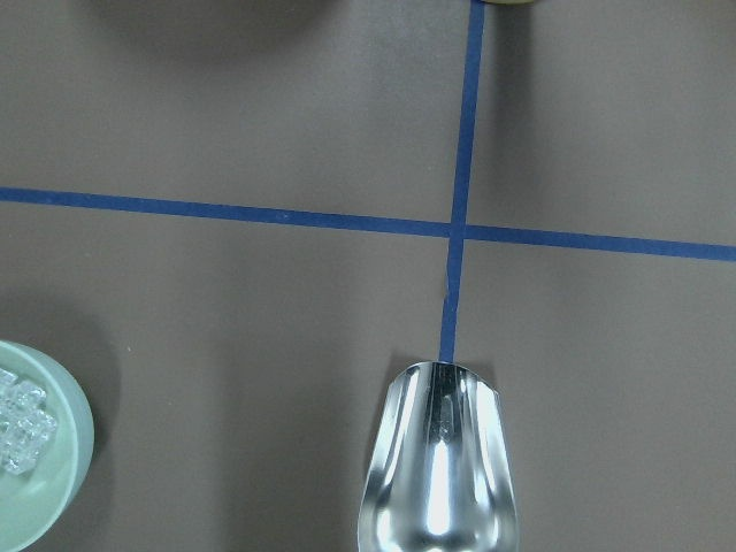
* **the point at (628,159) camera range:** 355 mm
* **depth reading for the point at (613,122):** 356 mm
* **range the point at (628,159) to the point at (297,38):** 239 mm
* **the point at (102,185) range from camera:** 375 mm
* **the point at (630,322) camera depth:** 354 mm
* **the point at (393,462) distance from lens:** 336 mm
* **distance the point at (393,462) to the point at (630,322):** 182 mm
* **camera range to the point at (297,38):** 368 mm
